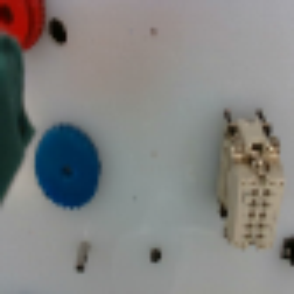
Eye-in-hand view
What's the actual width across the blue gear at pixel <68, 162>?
It measures about 0.08 metres.
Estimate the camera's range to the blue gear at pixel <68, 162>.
The blue gear at pixel <68, 162> sits about 0.29 metres away.
